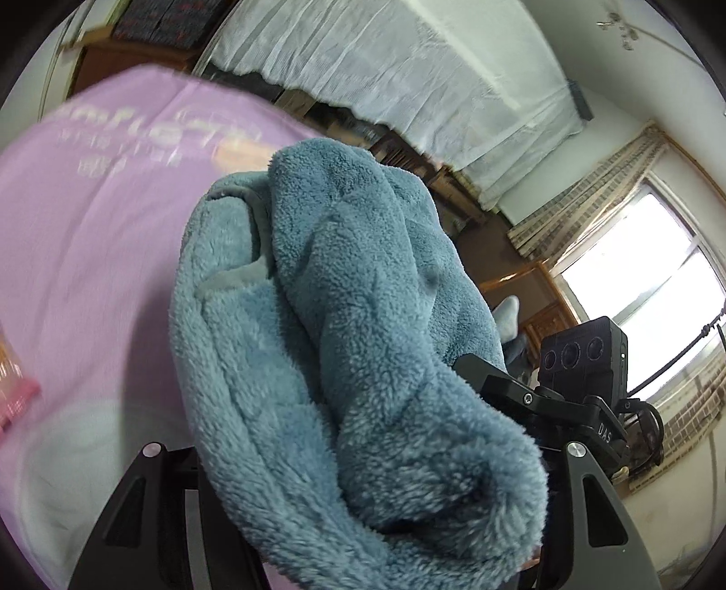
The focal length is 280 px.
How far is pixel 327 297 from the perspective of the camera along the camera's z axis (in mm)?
65

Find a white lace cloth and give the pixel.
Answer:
[386, 68]

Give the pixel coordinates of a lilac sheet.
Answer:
[91,272]

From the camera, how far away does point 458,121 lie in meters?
1.147

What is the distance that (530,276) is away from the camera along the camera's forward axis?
3.393ft

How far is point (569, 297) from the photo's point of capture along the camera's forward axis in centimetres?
142.4

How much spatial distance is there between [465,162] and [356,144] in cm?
62.2

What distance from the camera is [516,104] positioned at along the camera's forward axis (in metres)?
1.066

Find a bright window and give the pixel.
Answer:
(635,272)

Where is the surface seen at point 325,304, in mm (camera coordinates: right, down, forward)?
(-9, -1, 65)

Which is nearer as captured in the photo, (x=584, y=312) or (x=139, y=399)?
(x=139, y=399)

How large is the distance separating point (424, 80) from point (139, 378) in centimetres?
143.8

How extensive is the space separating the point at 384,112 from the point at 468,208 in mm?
825

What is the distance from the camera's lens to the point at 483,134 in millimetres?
1217

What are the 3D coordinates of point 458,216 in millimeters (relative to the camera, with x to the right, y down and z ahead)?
(617, -605, 1676)

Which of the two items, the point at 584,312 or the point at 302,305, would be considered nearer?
the point at 302,305

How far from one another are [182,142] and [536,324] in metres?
1.129

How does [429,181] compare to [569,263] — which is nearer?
[429,181]

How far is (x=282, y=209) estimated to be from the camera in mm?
77

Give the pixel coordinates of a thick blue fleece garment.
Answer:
[363,318]

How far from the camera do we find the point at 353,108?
1022mm
